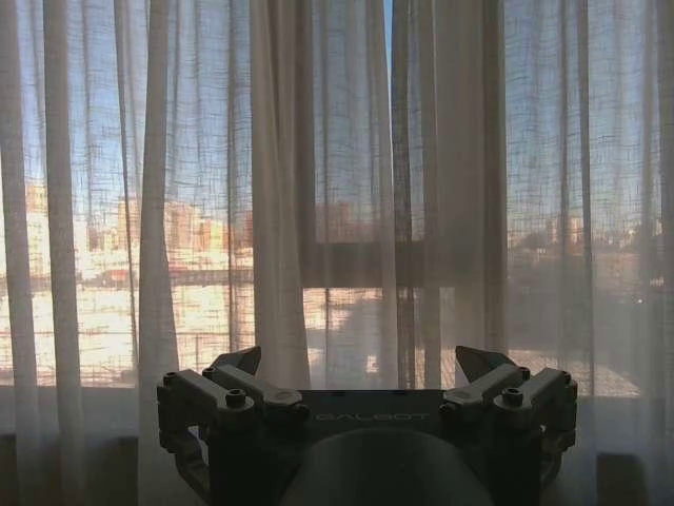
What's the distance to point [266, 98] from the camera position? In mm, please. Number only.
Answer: 1192
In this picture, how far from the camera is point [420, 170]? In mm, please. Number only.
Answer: 1122
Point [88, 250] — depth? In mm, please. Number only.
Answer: 1227
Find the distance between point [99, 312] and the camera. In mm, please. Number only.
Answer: 1237
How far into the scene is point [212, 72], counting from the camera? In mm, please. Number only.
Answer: 1219
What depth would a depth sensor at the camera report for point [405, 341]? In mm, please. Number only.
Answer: 1112
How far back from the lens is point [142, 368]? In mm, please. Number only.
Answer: 1197
